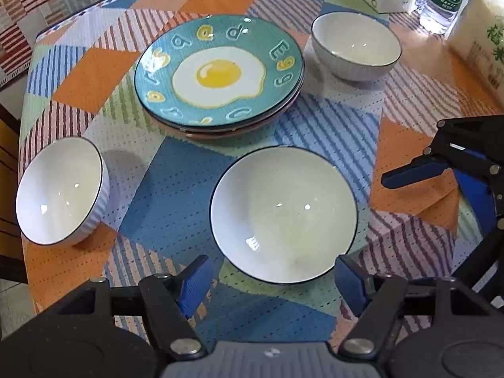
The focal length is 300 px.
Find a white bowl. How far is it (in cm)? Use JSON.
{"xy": [283, 209], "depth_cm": 29.2}
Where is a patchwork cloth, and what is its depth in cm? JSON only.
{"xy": [417, 230], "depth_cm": 28.9}
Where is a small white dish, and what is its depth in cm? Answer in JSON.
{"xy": [353, 44], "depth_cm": 36.6}
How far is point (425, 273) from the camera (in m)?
0.270
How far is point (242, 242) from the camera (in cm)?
24.8
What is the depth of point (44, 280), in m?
0.255
